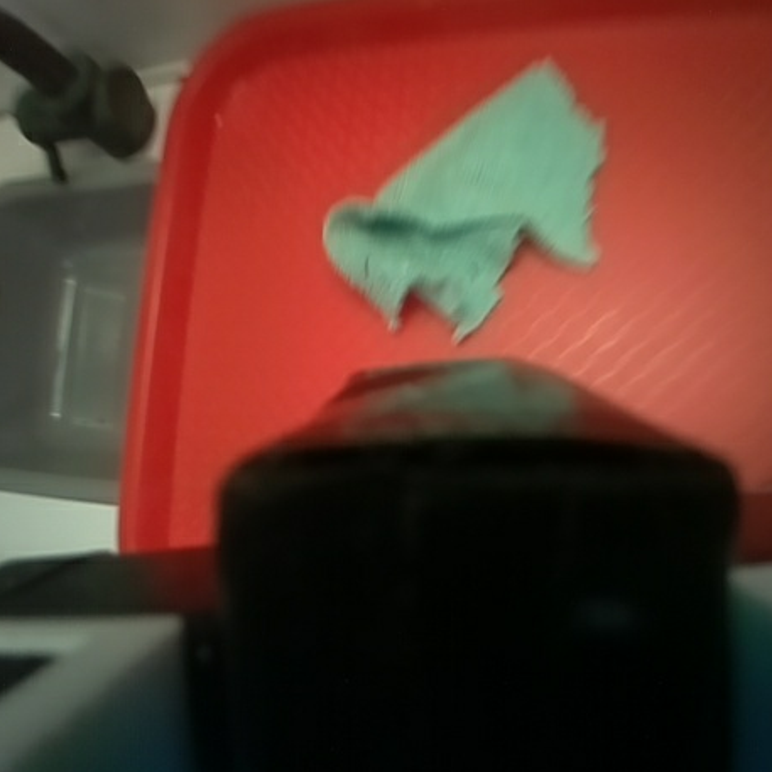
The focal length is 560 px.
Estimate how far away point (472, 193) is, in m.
0.255
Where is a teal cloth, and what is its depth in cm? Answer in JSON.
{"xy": [505, 179], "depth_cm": 25.5}
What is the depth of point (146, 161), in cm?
29.3
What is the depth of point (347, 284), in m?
0.270
